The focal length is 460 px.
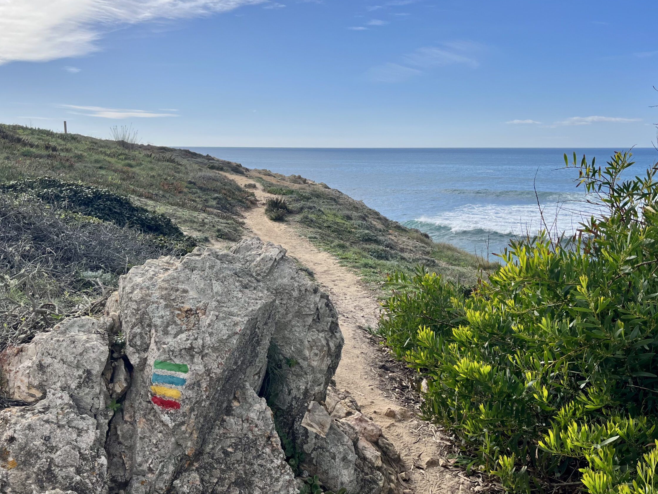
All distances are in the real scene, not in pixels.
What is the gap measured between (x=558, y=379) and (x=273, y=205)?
1879cm

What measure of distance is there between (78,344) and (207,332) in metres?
0.82

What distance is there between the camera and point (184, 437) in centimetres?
278

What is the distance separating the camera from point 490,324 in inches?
153

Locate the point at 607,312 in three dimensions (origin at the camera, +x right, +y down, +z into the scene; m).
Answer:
(1.86, 0.44, 3.06)

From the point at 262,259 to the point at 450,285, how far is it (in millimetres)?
3162

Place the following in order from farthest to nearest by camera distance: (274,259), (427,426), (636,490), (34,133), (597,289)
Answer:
(34,133), (427,426), (274,259), (597,289), (636,490)

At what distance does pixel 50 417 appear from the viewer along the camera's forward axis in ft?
8.58

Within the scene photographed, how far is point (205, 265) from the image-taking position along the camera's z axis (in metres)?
3.35

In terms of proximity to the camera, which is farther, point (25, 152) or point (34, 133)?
point (34, 133)

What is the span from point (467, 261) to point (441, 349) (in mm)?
16784

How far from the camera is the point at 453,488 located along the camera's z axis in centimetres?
412

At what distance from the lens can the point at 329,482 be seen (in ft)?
11.5

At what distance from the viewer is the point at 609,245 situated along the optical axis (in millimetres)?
3565

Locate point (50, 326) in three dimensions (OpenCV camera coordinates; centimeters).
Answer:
(-221, 63, 365)

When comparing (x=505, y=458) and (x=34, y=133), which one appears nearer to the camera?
(x=505, y=458)

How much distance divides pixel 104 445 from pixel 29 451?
0.43 metres

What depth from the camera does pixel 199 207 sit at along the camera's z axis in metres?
18.8

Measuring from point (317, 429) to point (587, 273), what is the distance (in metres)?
2.33

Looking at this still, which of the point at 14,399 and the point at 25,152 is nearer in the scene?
the point at 14,399

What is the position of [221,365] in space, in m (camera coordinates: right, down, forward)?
(-0.67, 0.74, 2.87)

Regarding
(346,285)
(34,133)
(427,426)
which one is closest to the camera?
(427,426)

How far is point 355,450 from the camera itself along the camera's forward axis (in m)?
3.92
